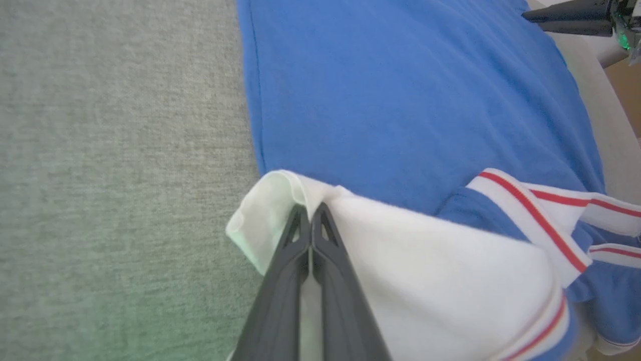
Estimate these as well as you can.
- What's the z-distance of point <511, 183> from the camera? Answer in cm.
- 12.0 cm
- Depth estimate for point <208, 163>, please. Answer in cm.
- 9.6 cm
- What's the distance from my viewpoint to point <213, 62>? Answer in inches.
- 4.2 in
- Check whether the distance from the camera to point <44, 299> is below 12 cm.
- yes
